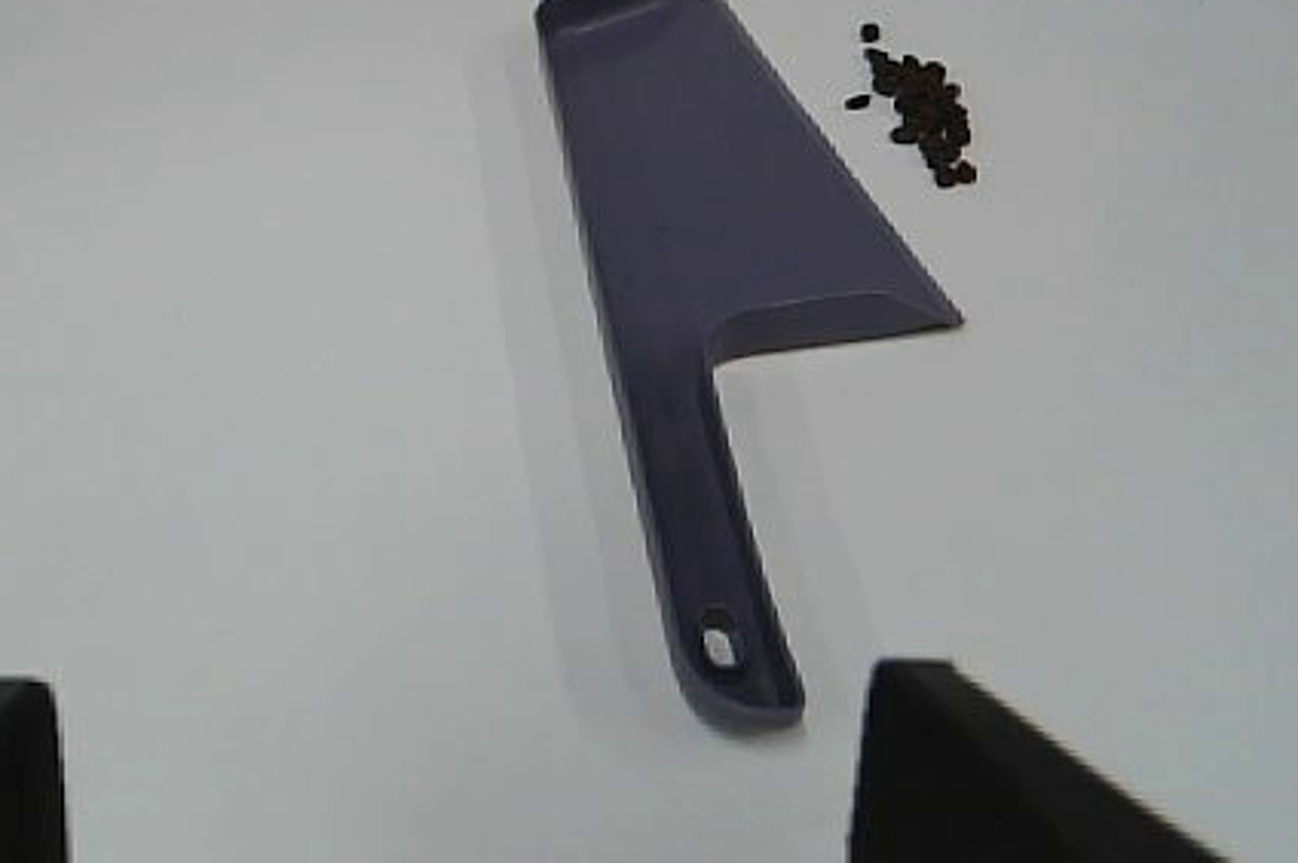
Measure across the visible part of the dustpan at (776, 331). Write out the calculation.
Actual size ≈ 10.6 cm
Edge pixels: (611, 367), (943, 296)
Size in the image = √((943 − 611)² + (367 − 296)²) = 340 px
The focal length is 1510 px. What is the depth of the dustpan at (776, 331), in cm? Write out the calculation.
Depth = focal length × actual size / size in the image = 1510 × 10.6 / 340 = 47.1 cm
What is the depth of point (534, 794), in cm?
37.3
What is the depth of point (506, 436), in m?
0.446
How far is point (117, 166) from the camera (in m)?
0.538
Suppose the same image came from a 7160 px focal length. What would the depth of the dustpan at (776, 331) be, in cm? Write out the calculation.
Depth = focal length × actual size / size in the image = 7160 × 10.6 / 340 = 223.2 cm
